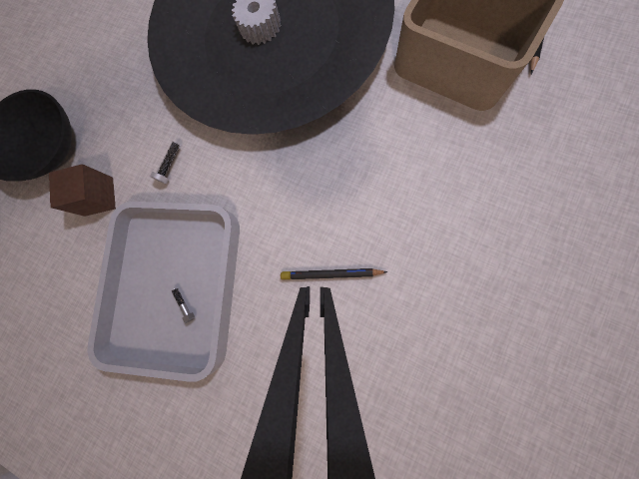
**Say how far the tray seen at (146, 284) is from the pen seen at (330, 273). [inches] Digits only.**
6.7

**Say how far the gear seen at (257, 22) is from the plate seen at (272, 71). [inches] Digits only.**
1.6

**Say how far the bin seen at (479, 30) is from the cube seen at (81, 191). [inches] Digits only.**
15.2

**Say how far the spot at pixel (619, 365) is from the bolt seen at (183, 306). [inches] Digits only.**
13.6

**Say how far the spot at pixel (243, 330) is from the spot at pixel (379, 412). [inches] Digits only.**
5.1

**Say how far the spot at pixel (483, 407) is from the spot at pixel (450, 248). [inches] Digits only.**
4.9

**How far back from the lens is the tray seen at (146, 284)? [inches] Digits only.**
10.5

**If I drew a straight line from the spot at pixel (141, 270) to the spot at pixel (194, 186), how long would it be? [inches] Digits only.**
3.7

